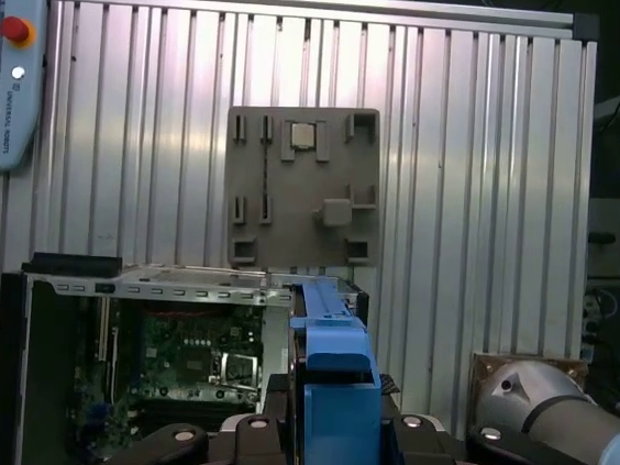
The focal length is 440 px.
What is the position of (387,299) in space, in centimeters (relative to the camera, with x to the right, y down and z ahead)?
(10.7, 9.3, 61.1)

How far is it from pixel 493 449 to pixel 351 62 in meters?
0.579

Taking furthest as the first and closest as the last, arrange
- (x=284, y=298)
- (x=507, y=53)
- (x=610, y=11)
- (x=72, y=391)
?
(x=610, y=11) → (x=507, y=53) → (x=72, y=391) → (x=284, y=298)

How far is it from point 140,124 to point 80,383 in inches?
14.05

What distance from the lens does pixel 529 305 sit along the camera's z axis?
622mm

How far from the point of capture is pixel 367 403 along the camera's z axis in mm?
119

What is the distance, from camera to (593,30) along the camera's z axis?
62.3 cm

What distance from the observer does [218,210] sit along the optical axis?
59.7 centimetres

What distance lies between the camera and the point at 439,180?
2.015 ft

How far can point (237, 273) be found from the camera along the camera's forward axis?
21.93 inches

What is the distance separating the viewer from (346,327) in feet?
0.457

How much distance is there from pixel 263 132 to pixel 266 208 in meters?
0.100

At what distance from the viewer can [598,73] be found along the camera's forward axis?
1488mm

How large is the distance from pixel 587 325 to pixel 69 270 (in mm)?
1588

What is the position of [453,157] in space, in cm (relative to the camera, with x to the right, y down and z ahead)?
(20.1, -10.5, 61.5)

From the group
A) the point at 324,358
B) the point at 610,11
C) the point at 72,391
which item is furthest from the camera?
the point at 610,11

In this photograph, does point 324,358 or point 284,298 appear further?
point 284,298

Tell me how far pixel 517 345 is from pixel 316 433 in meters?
0.592

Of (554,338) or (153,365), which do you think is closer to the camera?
(153,365)

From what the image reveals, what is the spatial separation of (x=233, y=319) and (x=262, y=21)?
0.413m

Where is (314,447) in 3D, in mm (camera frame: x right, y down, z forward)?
(1, 58, 117)

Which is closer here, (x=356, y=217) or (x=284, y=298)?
(x=284, y=298)

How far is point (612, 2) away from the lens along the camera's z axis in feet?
4.885
